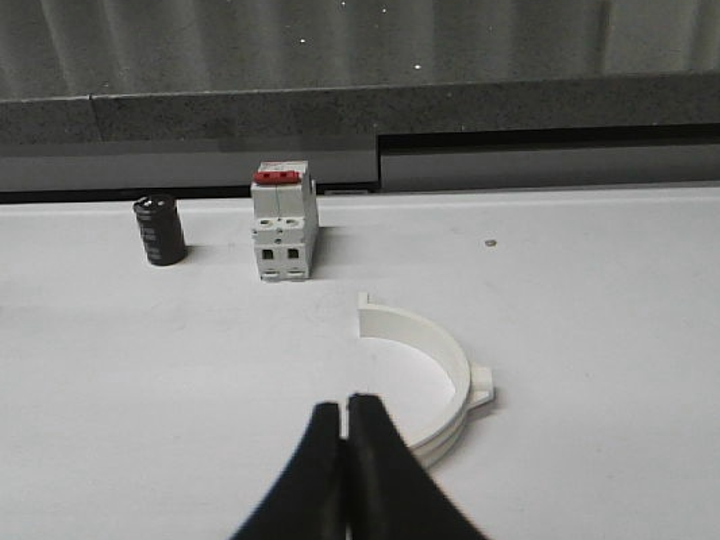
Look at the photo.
> Figure out whether point (360, 462) or point (697, 170) is nearer the camera. Use a full sentence.
Point (697, 170) and point (360, 462) differ in depth, and the closer of them is point (360, 462).
> Guess how far point (216, 238) is from the lens. Roughly is fine. Use a full sentence.
The depth of point (216, 238) is 522mm.
> How much distance separates the camera from point (542, 250)? Roughly is fine. Use a full sentence.
Point (542, 250) lies at roughly 479mm from the camera.
